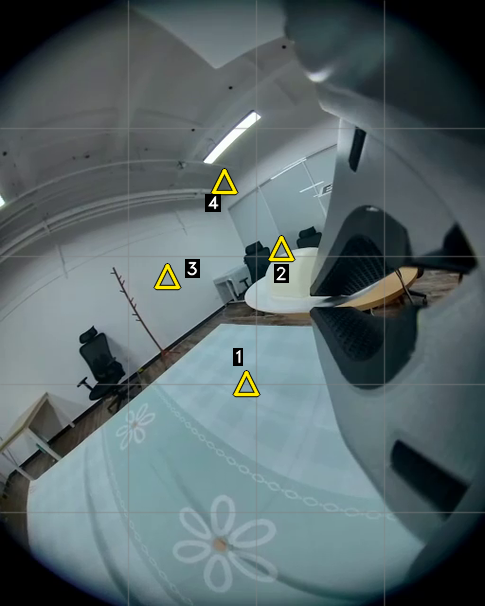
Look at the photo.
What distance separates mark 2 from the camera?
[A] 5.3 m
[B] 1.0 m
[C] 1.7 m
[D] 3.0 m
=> D
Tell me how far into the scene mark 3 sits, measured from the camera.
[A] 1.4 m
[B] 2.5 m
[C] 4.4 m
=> B
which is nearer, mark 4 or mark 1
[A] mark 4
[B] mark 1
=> B
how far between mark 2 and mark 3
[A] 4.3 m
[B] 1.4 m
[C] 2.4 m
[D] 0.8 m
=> C
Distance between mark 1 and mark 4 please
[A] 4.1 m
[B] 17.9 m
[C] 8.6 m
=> A
